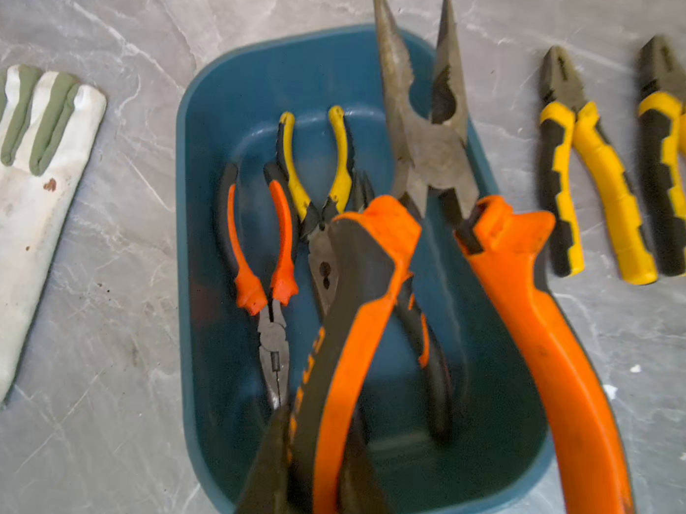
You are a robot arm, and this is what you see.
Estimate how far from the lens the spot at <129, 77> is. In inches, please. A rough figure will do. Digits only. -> 11
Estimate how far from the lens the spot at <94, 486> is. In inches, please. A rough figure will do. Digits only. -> 7
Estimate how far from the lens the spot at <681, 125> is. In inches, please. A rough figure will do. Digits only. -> 10
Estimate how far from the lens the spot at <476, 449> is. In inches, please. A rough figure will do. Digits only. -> 7
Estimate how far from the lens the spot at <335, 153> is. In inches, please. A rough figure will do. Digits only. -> 10
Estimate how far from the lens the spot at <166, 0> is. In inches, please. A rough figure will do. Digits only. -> 12
